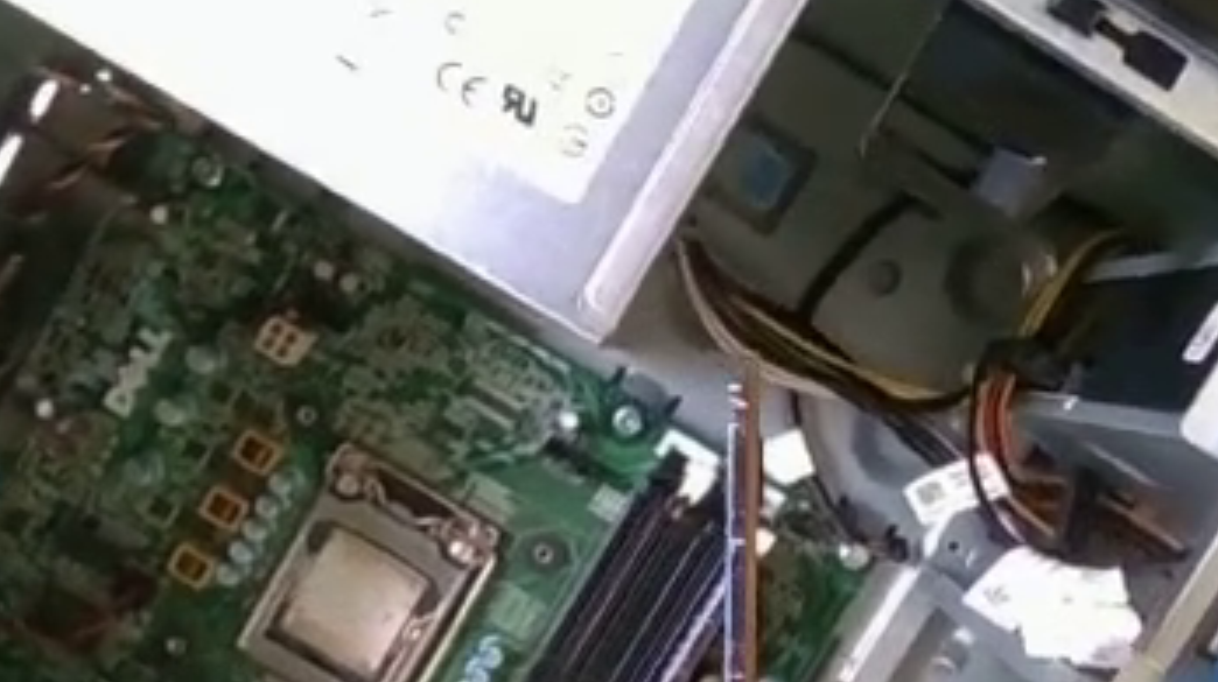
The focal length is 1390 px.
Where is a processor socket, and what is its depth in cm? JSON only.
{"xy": [390, 564], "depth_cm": 38.0}
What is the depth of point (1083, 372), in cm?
30.7
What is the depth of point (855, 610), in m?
0.394
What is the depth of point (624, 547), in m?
0.377
